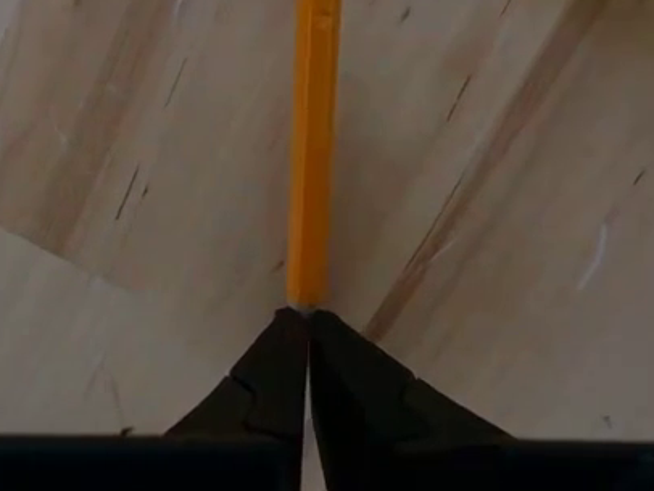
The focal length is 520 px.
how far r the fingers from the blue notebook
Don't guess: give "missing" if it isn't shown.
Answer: missing
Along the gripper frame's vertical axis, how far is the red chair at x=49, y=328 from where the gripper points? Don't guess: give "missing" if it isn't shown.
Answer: missing
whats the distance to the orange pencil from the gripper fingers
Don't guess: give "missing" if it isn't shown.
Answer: 4.3 centimeters
